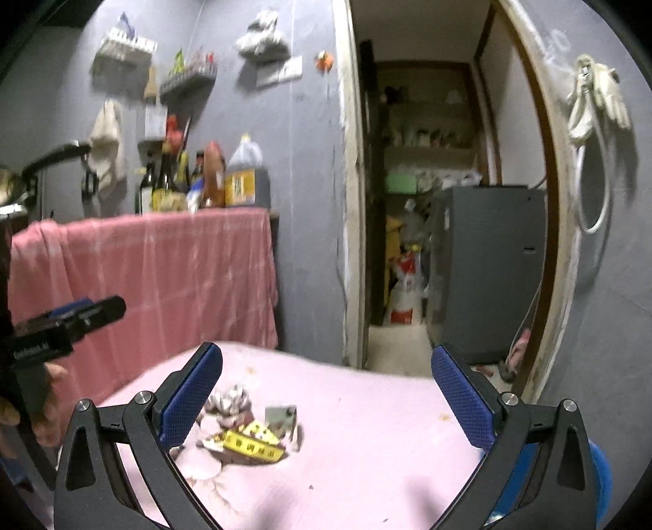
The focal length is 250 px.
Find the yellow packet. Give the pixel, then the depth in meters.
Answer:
(253, 447), 0.183 meters

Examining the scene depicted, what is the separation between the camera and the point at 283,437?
0.225m

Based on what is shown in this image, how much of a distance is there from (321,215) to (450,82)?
189.9 centimetres

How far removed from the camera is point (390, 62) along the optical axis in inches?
59.55

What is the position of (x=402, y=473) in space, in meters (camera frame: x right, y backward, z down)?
(0.072, -0.164, 0.182)

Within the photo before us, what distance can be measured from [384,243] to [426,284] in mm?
408

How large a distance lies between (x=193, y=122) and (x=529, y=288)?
164.2cm

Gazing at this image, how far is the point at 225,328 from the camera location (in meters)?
0.540

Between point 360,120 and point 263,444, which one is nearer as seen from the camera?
point 263,444

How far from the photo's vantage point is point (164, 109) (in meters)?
0.692

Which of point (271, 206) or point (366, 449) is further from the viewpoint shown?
point (271, 206)

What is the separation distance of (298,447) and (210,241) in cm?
41.6

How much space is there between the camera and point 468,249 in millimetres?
928

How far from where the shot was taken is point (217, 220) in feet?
1.624

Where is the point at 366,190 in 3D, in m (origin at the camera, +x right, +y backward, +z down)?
(0.130, -0.735, -0.250)

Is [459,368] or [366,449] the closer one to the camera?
[459,368]

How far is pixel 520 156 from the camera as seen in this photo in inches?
39.03

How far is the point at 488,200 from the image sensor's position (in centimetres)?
85.8
